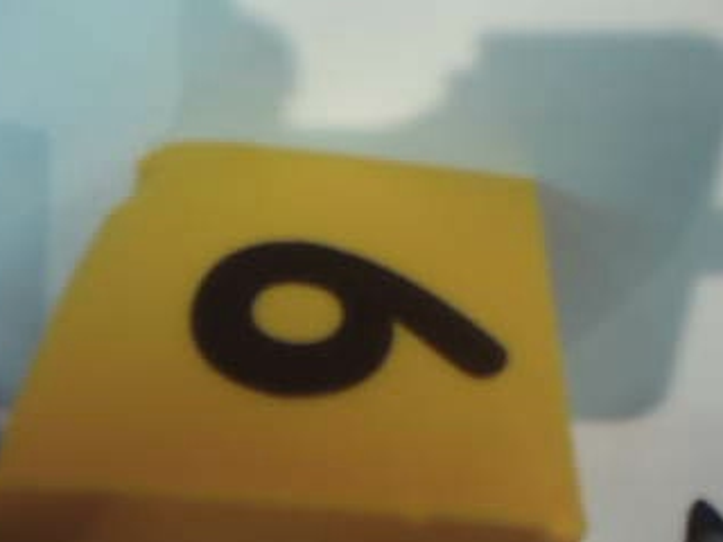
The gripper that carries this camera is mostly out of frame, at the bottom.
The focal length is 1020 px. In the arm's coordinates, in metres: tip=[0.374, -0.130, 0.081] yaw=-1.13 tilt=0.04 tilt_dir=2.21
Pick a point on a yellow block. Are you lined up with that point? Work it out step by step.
Yellow block: pixel (292, 376)
Going straight down, the gripper lands at: (318, 537)
Offset right in the picture: about -0.003 m
Offset up in the picture: about 0.015 m
Picture right, in the arm's axes = (cos(yaw), sin(yaw)) = (cos(-1.13), sin(-1.13)) = (0.427, -0.904)
Picture up, in the arm's axes = (-sin(yaw), cos(yaw)) = (0.904, 0.427)
Move = offset right * picture right + offset up * picture up = -0.003 * (0.427, -0.904) + 0.015 * (0.904, 0.427) = (0.012, 0.009) m
Target = tip + move = (0.374, -0.130) + (0.012, 0.009) = (0.386, -0.121) m
Distance to move = sqrt(0.012^2 + 0.009^2) = 0.015 m
Lined up (within 0.02 m)? 0.015 < 0.02, so yes
